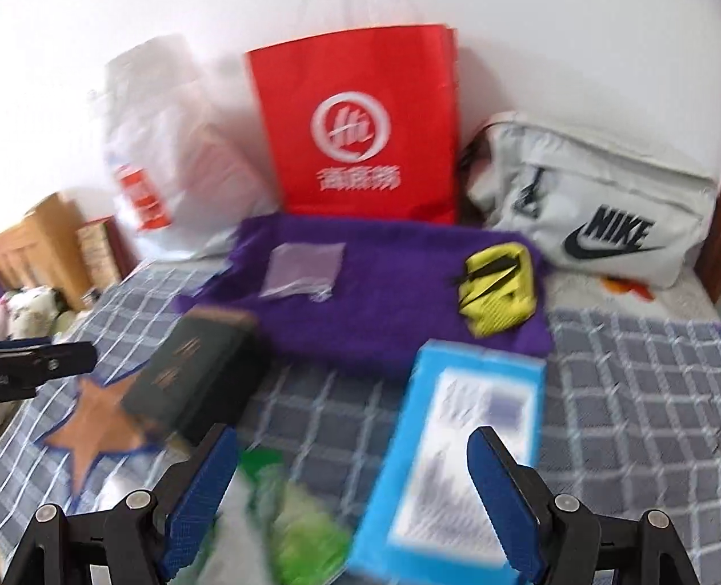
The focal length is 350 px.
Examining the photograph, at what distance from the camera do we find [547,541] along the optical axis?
0.055m

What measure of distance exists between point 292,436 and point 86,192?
2.819 feet

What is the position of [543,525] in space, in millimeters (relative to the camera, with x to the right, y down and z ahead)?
(41, 50, 57)

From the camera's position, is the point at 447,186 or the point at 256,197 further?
the point at 256,197

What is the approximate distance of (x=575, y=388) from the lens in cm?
25.6

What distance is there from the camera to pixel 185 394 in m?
0.223

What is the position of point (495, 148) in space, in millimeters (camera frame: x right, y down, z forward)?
(154, -169, 360)

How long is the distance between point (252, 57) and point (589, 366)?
1.592ft

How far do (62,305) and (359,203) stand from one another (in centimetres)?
109.6

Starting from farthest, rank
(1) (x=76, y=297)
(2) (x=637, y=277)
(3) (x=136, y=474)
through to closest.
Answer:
(1) (x=76, y=297)
(2) (x=637, y=277)
(3) (x=136, y=474)

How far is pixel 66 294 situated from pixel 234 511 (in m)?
1.114

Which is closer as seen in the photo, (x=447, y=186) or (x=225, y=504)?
(x=225, y=504)

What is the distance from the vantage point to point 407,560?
5.30 inches

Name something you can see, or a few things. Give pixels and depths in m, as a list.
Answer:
- light blue printed box (452, 451): 0.178 m
- pale grey Nike sling bag (597, 205): 0.322 m

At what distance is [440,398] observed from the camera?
8.09 inches

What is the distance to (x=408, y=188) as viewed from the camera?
1.322 feet

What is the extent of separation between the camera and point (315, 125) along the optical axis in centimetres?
37.9

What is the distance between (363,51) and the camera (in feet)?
1.015
